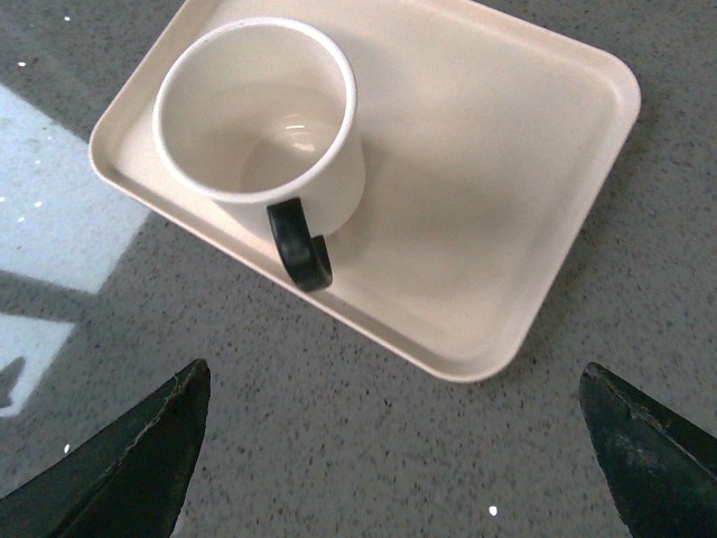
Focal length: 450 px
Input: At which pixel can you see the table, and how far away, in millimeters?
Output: (392, 472), 237 millimeters
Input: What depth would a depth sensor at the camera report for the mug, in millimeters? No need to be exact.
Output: From the viewpoint of this photo, the mug is 275 millimeters away.
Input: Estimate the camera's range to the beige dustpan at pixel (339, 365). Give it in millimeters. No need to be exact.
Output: I'd need a view that shows the beige dustpan, and this one doesn't.
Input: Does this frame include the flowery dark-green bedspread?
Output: No
